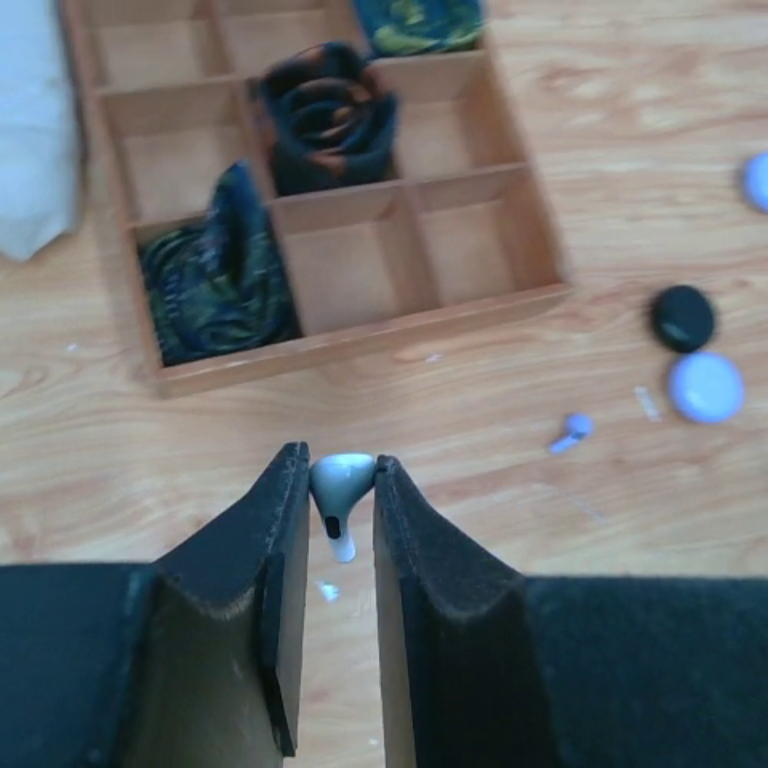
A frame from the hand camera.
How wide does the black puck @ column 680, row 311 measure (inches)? Roughly 1.7 in.
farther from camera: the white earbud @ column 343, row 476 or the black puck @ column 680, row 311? It's the black puck.
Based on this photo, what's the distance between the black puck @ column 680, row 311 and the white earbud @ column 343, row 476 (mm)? I'd say 379 mm.
